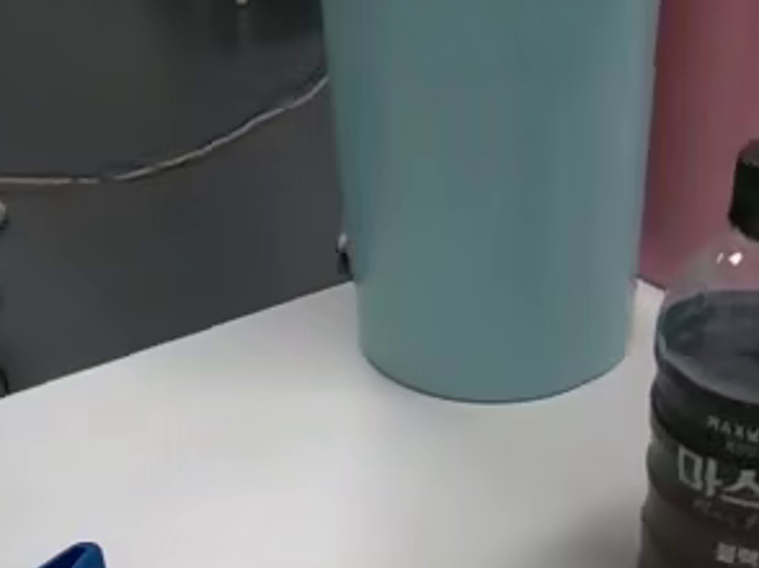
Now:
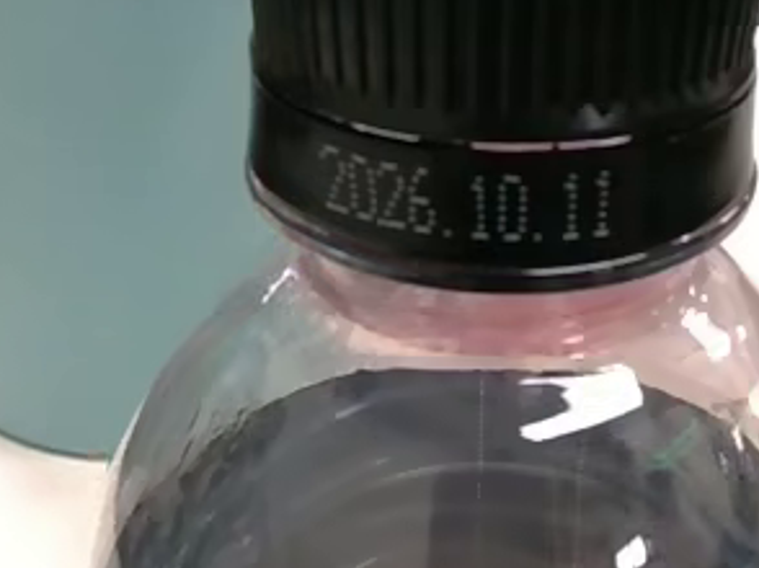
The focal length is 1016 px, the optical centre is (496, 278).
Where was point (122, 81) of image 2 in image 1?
[521, 152]
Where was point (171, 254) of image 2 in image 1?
[537, 262]
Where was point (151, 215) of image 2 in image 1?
[528, 236]
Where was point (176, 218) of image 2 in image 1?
[543, 238]
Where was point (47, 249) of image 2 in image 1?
[462, 260]
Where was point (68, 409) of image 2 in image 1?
[460, 369]
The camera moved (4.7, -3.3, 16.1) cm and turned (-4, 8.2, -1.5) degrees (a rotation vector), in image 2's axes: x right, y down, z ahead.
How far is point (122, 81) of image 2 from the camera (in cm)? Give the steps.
In image 1: (521, 152)
Lens distortion: small
Without the rotation = (521, 152) rotated by (4, -8.2, 1.5) degrees = (379, 77)
Parallax in x = 379 − 122 = 257 px
Pixels from centre = 379 − 496 = -117 px
Depth = (focal length × move right − pixels from centre × move ahead) / parallax = (1016 × 4.7 − (-117) × 16.1) / 257 = (4775.2 − (-1883.7)) / 257 = 6658.9 / 257 = 25.9 cm
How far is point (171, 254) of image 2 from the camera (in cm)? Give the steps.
In image 1: (537, 262)
Lens distortion: small
Without the rotation = (537, 262) rotated by (4, -8.2, 1.5) degrees = (392, 190)
Parallax in x = 392 − 171 = 221 px
Pixels from centre = 392 − 496 = -104 px
Depth = (focal length × move right − pixels from centre × move ahead) / parallax = (1016 × 4.7 − (-104) × 16.1) / 221 = (4775.2 − (-1674.4)) / 221 = 6449.6 / 221 = 29.2 cm
